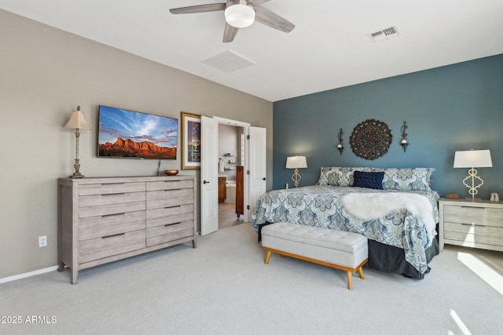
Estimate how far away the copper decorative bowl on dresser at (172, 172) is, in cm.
371.7
